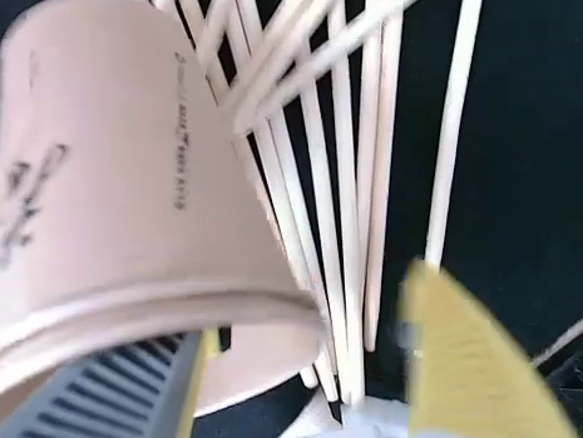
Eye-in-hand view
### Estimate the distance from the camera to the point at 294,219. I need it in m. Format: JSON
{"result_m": 0.202}

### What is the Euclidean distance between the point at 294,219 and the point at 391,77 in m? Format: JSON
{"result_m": 0.058}

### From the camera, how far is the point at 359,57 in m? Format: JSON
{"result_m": 0.183}

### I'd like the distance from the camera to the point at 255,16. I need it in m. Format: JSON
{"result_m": 0.176}

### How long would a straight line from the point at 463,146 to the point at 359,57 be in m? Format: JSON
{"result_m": 0.047}

